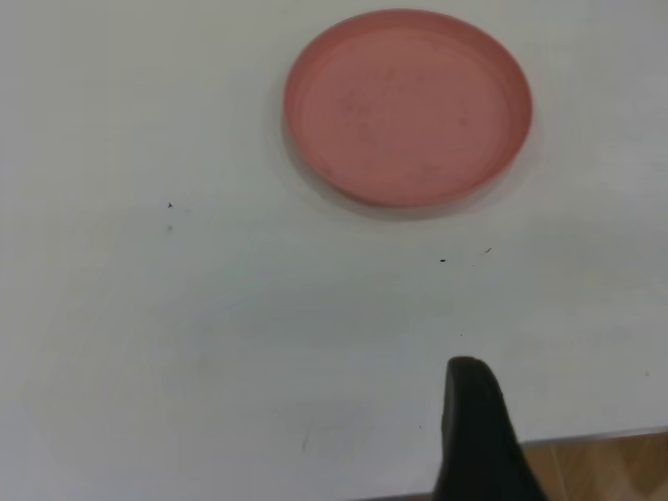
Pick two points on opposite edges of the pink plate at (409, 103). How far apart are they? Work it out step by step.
Real size ≈ 19.4 cm
Edges: (284, 108), (531, 108)
Apparent size = 531 − 284 = 247 px
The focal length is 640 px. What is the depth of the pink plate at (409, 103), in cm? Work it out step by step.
Distance from the camera = focal length × real size ÷ apparent size = 640 × 19.4 ÷ 247 = 50.3 cm
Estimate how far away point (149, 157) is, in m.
0.509
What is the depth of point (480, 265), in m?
0.464
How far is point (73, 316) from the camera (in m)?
0.449
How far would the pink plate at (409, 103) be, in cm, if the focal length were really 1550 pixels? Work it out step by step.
Distance from the camera = focal length × real size ÷ apparent size = 1550 × 19.4 ÷ 247 = 121.7 cm
